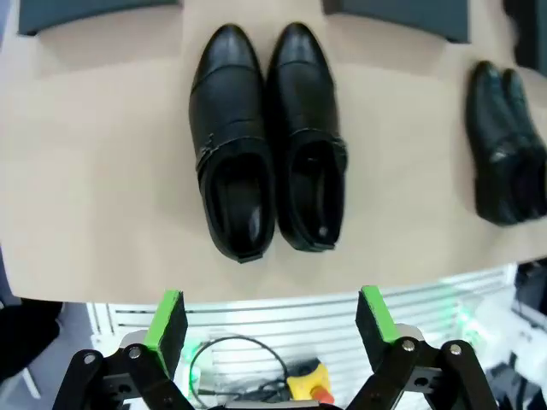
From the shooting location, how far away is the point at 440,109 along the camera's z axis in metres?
0.415

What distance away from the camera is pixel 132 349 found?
9.1cm

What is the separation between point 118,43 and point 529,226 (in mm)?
800

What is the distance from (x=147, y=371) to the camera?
8.3 cm

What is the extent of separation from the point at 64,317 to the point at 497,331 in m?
1.711

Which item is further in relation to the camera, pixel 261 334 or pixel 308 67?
pixel 261 334

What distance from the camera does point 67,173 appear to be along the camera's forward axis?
0.334 m

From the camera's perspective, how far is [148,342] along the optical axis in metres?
0.097

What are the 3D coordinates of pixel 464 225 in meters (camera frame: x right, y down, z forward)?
(0.322, 0.026, 0.453)

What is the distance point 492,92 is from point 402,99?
6.65 inches

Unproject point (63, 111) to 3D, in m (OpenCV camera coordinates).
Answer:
(-0.269, -0.126, 0.321)

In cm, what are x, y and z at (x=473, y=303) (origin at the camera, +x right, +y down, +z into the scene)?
(51.1, 24.0, 64.9)

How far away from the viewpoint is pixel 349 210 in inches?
16.12

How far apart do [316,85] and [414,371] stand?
30.3 centimetres

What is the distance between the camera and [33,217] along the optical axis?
33.1 cm

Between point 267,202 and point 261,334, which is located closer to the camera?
point 267,202

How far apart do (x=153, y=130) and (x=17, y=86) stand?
228 mm

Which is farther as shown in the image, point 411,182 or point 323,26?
point 411,182

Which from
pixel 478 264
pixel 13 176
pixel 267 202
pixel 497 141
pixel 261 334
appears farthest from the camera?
pixel 261 334

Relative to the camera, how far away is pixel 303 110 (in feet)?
0.990

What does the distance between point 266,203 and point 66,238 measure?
0.275m

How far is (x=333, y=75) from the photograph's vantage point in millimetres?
379

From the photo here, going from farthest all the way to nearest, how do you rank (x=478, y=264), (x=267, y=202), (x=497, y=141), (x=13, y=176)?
(x=478, y=264) > (x=497, y=141) > (x=13, y=176) > (x=267, y=202)
